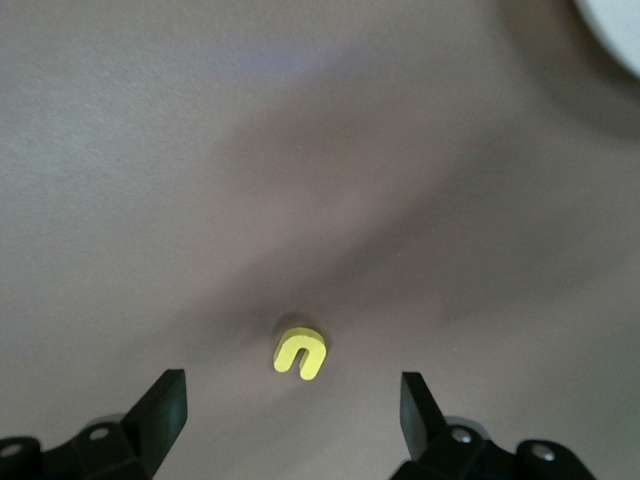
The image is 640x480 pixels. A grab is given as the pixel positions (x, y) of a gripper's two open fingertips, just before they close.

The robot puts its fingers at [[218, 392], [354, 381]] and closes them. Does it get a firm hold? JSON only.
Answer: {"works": false, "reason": "misses"}

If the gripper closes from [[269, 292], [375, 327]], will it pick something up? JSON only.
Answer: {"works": false, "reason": "misses"}

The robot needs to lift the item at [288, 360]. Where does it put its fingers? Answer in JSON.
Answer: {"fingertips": [[258, 336], [340, 361]]}

